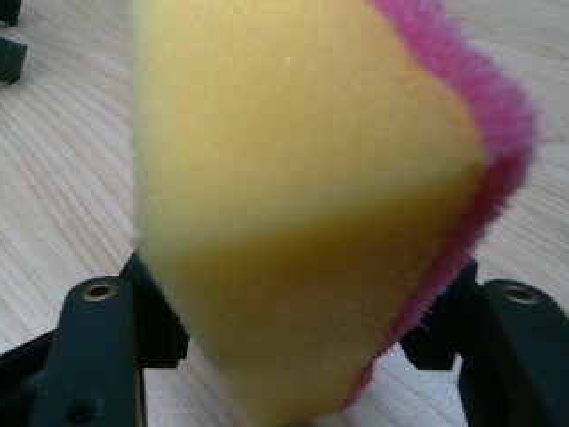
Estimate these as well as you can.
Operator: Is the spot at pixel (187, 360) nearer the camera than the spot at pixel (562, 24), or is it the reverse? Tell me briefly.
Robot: Pretty sure it's the spot at pixel (187, 360).
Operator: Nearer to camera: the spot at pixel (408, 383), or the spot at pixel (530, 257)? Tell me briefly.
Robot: Looks like the spot at pixel (408, 383).
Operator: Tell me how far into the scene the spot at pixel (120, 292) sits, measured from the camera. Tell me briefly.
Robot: Close to 6.9 centimetres.
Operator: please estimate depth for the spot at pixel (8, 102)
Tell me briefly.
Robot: The camera is 20.6 centimetres from the spot at pixel (8, 102).
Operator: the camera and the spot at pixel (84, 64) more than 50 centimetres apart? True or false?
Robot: False.
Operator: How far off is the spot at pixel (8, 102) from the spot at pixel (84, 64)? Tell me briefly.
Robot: About 4.8 centimetres apart.
